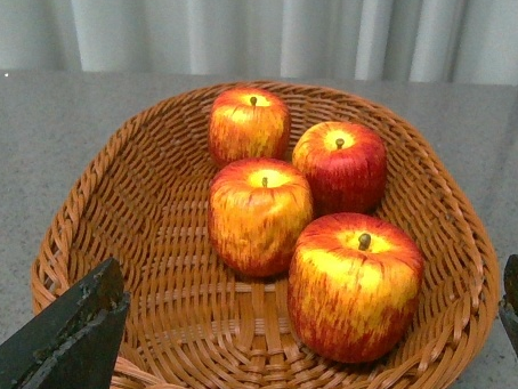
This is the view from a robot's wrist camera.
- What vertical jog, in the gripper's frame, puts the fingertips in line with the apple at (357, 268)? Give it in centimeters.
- 7 cm down in the tool frame.
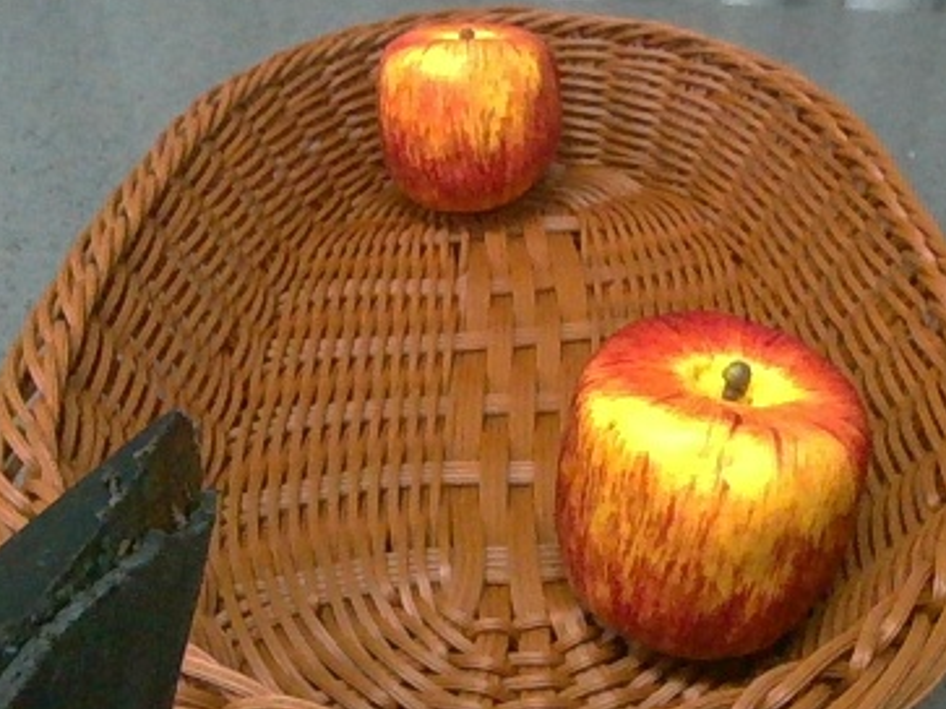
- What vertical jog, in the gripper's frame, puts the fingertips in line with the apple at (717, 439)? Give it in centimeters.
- 7 cm down in the tool frame.
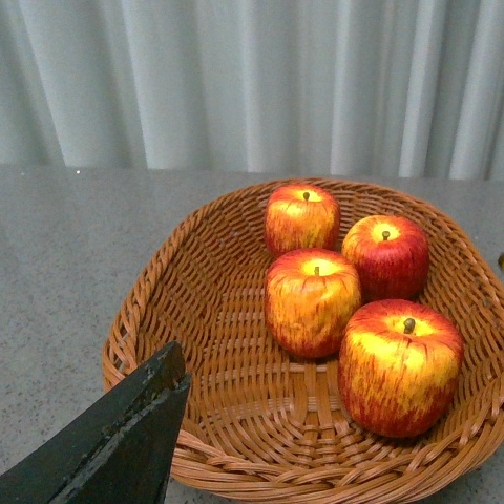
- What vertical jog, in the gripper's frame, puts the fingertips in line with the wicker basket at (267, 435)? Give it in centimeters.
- 14 cm down in the tool frame.
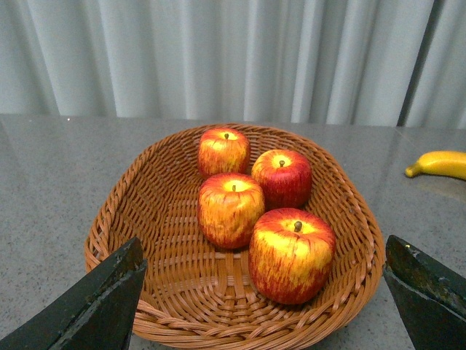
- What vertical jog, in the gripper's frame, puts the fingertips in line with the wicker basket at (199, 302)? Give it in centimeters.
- 14 cm down in the tool frame.
